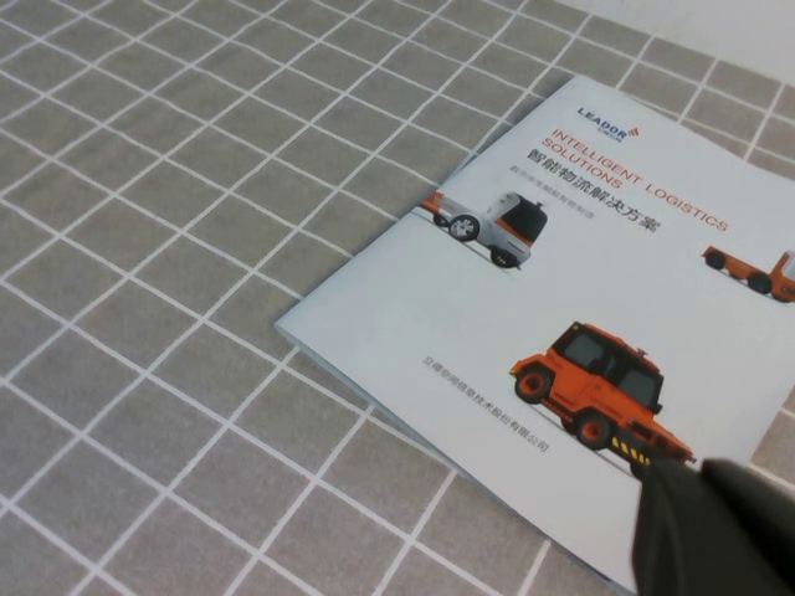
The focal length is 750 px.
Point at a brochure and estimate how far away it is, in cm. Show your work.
Position in the image: (575, 319)
Endpoints: (441, 185), (764, 432)
Span in the image = sqrt((764 - 441)^2 + (432 - 185)^2) = 407 px
Real span ≈ 21.9 cm
Distance = focal length * real span / span in the image = 750 * 21.9 / 407 = 40.4 cm
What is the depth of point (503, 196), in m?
0.450
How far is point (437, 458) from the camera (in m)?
0.345
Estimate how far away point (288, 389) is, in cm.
36.0
